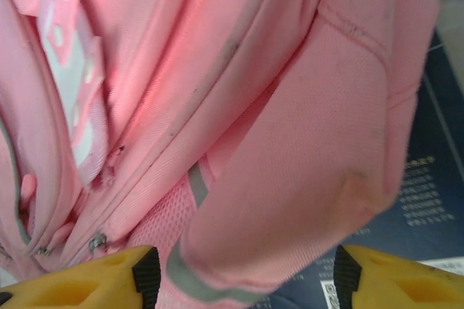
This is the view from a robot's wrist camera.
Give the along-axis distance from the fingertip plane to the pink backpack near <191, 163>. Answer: 4.7 cm
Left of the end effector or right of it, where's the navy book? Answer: right
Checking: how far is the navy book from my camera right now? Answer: 11.8 cm
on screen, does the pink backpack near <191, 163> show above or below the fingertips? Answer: above
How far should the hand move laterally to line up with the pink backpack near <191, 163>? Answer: left: 2.4 cm
